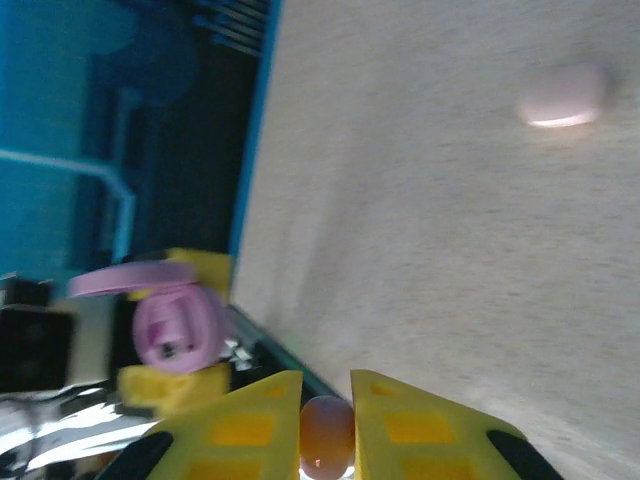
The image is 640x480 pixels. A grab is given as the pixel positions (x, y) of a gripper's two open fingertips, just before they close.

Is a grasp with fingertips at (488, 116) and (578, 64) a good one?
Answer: No

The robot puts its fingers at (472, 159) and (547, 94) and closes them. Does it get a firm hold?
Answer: No

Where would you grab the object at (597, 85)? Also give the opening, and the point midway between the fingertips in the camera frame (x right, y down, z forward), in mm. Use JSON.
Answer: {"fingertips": [[560, 65], [584, 141]], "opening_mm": 69, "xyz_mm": [192, -109, 297]}

